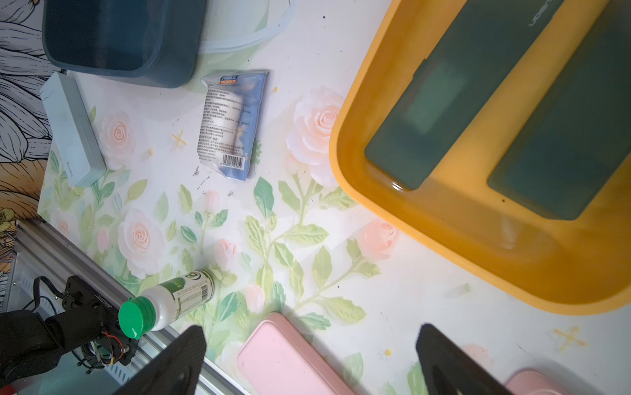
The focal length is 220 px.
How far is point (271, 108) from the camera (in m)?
0.304
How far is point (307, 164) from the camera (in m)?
0.291
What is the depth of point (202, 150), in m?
0.295
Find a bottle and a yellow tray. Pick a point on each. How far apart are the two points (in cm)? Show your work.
Bottle: at (150, 311), depth ≈ 25.1 cm
Yellow tray: at (559, 264), depth ≈ 20.1 cm
Gap in the image plane ≈ 41.5 cm
Depth gap = 25.1 - 20.1 = 5.0 cm
Straight-line distance = sqrt(gap in the image plane^2 + depth gap^2) = sqrt(41.5^2 + 5.0^2) = 41.8 cm
